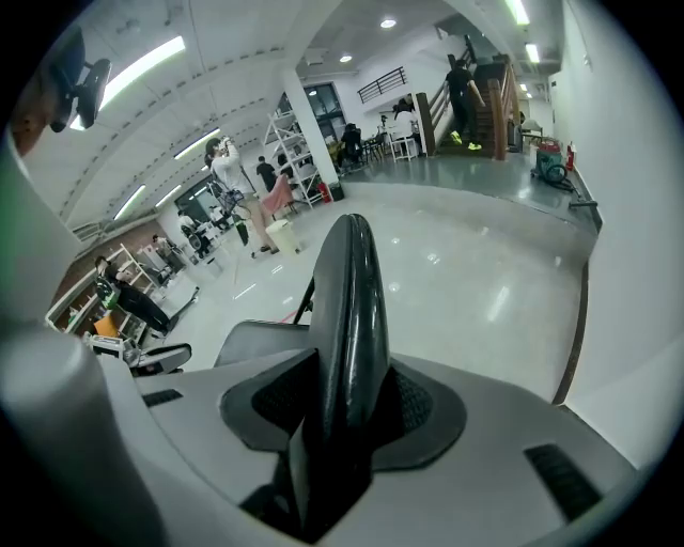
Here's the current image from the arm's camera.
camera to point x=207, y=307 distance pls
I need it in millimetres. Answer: 1741 millimetres
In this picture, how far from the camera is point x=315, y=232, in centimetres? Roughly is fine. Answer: 216 centimetres
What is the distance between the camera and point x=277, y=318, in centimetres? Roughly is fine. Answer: 120 centimetres
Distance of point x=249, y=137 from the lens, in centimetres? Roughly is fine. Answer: 373 centimetres
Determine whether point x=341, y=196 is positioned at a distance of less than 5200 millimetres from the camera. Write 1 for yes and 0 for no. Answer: 1
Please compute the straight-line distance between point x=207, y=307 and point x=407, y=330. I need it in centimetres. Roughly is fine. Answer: 235 centimetres
